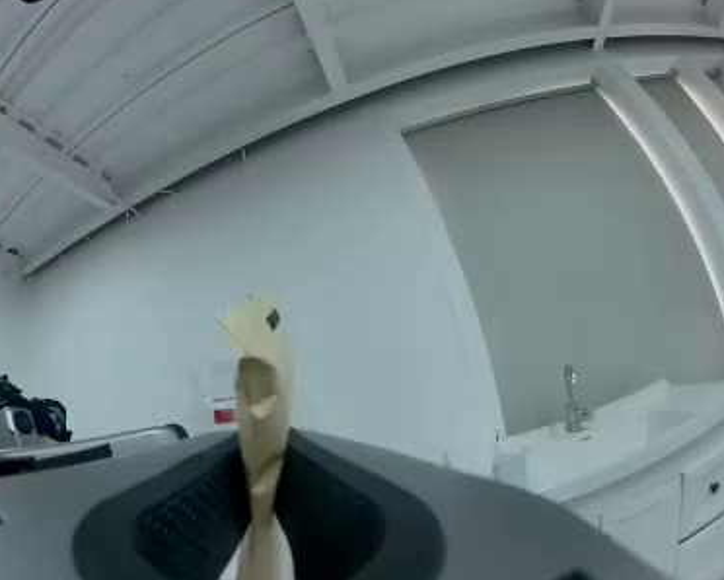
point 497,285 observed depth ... 1.50 meters
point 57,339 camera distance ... 1.70 meters
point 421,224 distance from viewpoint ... 1.46 meters
